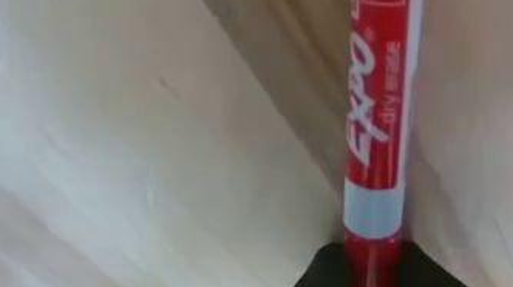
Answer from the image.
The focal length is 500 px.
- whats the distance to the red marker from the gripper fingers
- roughly 1.4 inches
